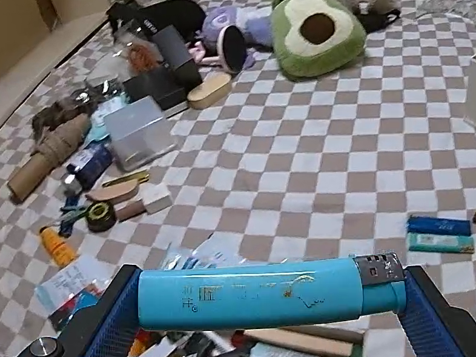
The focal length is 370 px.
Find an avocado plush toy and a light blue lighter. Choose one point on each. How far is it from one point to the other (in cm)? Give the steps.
Avocado plush toy: at (315, 32), depth ≈ 63.2 cm
Light blue lighter: at (335, 289), depth ≈ 10.3 cm
Difference across the image ≈ 28.7 cm
Depth difference = 63.2 - 10.3 = 52.9 cm
Distance = √(difference across the image² + depth difference²) = √(28.7² + 52.9²) = 60.2 cm
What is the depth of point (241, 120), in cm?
62.5
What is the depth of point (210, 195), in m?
0.515
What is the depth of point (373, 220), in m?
0.440
